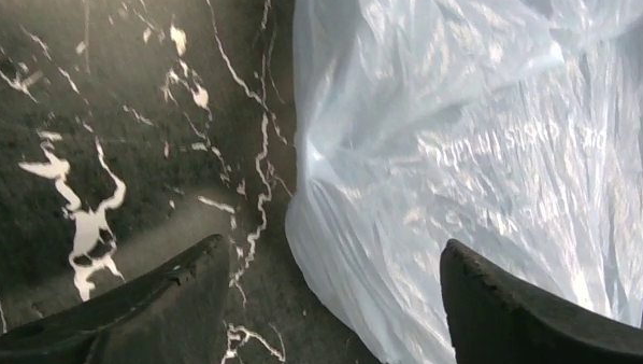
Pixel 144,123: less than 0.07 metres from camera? Nope.
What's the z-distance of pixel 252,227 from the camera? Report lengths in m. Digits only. 0.207
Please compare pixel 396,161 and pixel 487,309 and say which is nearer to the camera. pixel 487,309
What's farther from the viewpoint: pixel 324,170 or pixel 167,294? pixel 324,170
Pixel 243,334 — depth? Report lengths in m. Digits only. 0.220
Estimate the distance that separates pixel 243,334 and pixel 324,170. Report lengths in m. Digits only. 0.096
